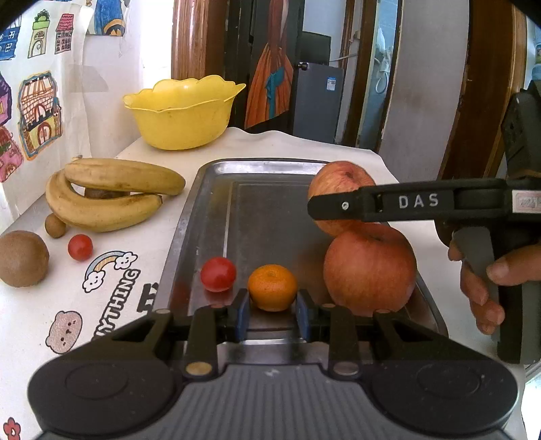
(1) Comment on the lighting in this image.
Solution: The scene is brightly and clearly lit.
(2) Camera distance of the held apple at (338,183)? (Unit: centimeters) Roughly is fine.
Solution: Roughly 18 centimetres.
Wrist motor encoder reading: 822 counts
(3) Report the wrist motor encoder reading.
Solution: 822 counts
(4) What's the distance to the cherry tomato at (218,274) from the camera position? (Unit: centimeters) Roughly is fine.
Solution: Close to 17 centimetres.
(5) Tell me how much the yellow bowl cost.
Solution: I can't tell the bowl's price from a photo.
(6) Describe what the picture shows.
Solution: A gripper reaches over a dark tray of round red and orange produce on a table with a patterned cloth, with bananas and a yellow bowl nearby and another hand-held gripper at the right.
